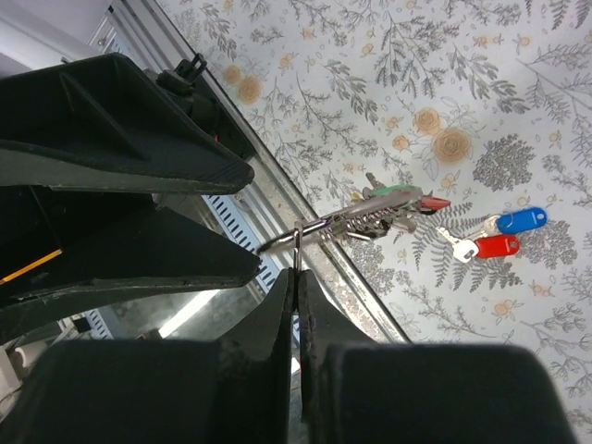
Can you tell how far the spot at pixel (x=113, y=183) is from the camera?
about 11.7cm
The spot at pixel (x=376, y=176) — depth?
about 45.6cm
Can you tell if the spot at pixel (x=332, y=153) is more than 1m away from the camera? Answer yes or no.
no
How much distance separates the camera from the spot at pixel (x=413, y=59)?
about 43.0cm
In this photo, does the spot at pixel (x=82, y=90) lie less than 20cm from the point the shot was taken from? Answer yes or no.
yes
